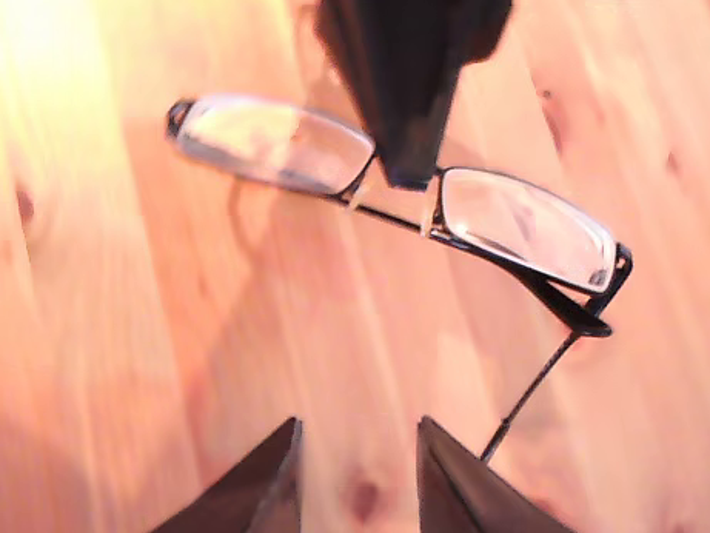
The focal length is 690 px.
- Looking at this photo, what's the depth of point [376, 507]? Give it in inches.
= 11.4
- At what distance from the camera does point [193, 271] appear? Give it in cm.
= 28.9
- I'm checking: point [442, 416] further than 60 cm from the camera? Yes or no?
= No.
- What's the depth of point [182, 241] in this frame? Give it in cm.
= 29.1
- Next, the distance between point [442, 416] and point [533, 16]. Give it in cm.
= 25.9
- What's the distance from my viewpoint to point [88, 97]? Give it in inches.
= 11.6
